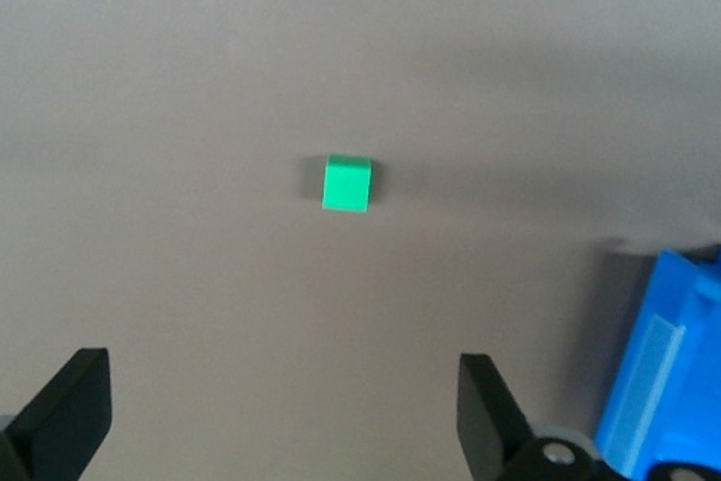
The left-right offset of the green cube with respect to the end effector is 3 centimeters right.
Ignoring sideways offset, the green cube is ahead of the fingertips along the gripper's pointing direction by 30 centimeters.
